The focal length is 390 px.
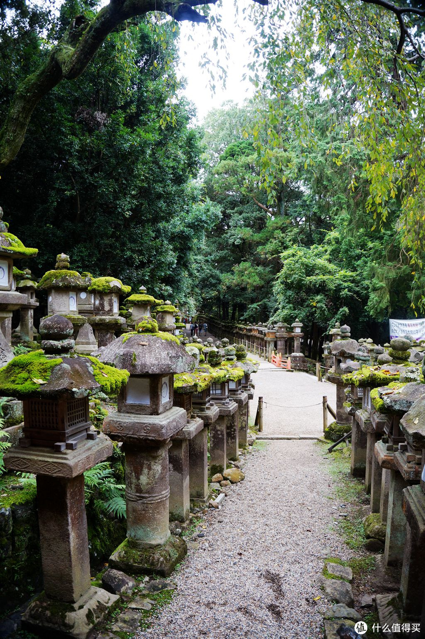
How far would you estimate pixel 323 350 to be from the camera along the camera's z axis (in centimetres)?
2027

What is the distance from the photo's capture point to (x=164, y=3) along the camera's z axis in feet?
18.8

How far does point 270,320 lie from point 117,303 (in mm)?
14227

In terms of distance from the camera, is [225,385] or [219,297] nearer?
[225,385]

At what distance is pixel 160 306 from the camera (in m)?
13.1

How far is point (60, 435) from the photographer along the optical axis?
2.95m

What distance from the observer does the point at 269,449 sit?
907cm

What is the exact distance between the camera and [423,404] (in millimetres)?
2674

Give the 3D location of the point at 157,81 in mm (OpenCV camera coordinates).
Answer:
(-2098, -9090, 15047)

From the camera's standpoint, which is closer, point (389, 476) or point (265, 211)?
point (389, 476)

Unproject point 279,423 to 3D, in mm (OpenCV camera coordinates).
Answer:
(1927, 3001, 11406)

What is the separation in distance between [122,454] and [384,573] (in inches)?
135

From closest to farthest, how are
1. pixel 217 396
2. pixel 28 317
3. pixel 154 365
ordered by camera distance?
pixel 154 365
pixel 217 396
pixel 28 317

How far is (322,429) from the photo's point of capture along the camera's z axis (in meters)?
10.5

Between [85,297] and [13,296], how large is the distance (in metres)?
3.79

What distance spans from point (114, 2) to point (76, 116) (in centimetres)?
768

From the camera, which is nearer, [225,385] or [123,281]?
[225,385]

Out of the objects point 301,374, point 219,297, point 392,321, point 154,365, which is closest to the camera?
point 154,365

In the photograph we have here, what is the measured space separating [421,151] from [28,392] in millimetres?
4751

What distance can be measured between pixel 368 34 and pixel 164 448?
5.11 meters

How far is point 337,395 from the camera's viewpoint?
32.1 ft

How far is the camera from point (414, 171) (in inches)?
186

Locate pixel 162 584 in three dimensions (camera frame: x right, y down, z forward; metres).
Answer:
(-0.50, 2.63, 3.92)
